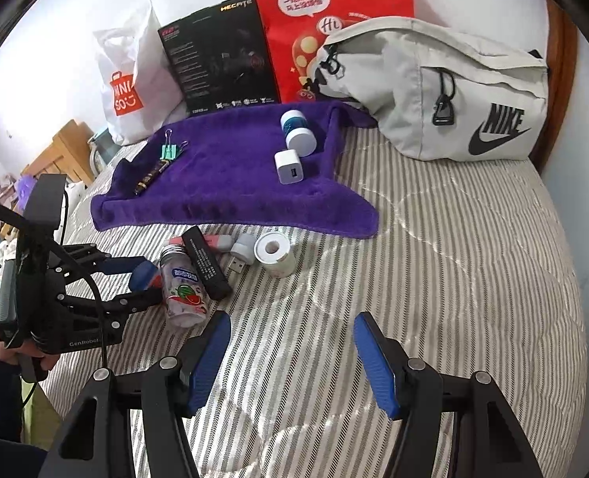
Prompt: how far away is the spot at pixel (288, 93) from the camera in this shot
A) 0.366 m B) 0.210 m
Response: A)

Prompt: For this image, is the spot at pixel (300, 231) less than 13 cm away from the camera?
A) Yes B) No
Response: B)

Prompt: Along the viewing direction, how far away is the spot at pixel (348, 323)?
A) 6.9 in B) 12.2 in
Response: A)

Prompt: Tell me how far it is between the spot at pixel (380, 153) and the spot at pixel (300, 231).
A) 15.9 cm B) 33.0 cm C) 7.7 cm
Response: A)

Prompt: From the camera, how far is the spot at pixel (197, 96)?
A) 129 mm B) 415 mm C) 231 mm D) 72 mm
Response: B)

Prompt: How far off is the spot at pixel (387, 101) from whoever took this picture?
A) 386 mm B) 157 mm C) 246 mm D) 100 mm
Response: C)

